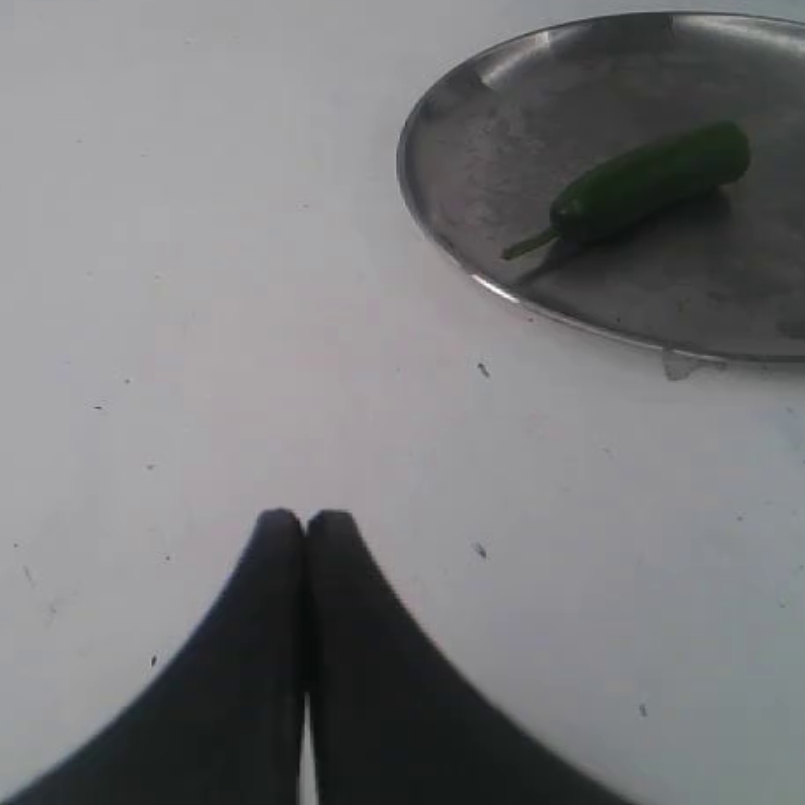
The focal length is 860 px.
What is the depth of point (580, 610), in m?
0.238
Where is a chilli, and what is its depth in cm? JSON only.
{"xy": [649, 182], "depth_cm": 34.5}
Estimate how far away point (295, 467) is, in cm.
28.3
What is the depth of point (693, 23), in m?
0.448
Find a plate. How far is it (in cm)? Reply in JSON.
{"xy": [472, 155], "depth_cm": 40.5}
